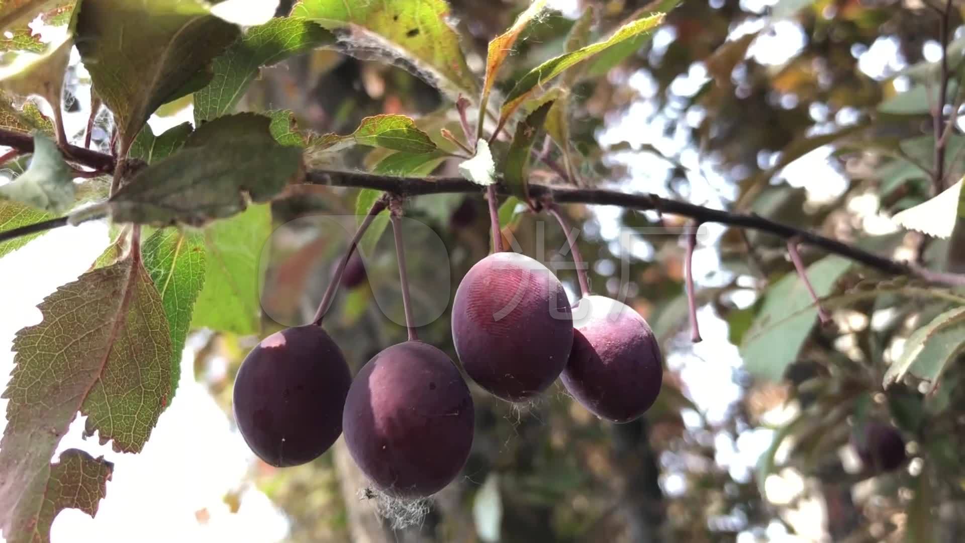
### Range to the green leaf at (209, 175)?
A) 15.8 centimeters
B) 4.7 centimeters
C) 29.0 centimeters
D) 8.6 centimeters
A) 15.8 centimeters

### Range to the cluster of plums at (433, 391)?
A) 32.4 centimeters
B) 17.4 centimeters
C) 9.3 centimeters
B) 17.4 centimeters

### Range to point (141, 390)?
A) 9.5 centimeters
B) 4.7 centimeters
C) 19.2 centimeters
C) 19.2 centimeters

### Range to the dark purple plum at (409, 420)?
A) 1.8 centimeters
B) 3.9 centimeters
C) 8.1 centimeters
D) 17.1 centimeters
D) 17.1 centimeters

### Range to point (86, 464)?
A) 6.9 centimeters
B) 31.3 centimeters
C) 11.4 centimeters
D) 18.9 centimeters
D) 18.9 centimeters

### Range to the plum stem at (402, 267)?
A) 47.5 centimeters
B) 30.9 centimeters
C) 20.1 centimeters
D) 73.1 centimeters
C) 20.1 centimeters

